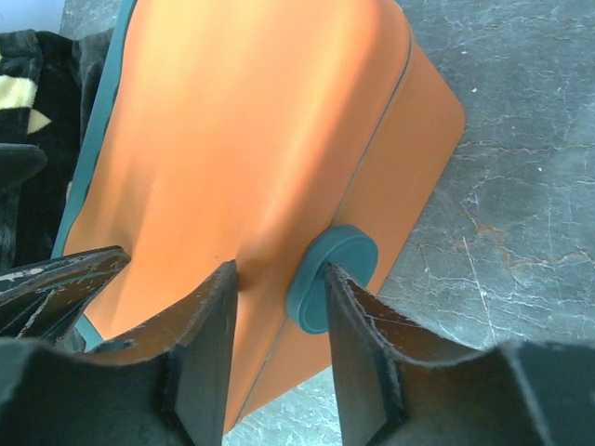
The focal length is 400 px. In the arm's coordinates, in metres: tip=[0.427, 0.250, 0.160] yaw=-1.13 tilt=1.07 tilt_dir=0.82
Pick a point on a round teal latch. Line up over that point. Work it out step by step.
Round teal latch: at (343, 246)
Spot straight below the gripper: (284, 269)
Error right in the picture ≈ 0.017 m
Error up in the picture ≈ 0.008 m
Picture right, in the arm's axes = (cos(yaw), sin(yaw)) = (cos(-1.13), sin(-1.13)) = (0.427, -0.904)
Picture up, in the arm's axes = (-sin(yaw), cos(yaw)) = (0.904, 0.427)
Move = error right × picture right + error up × picture up = 0.017 × (0.427, -0.904) + 0.008 × (0.904, 0.427) = (0.014, -0.012) m
Goal = tip + move = (0.427, 0.250) + (0.014, -0.012) = (0.441, 0.238) m
Length of the move = √(0.014² + (-0.012)²) = 0.018 m
Lined up before moving (within 0.02 m)? 0.018 < 0.02, so yes
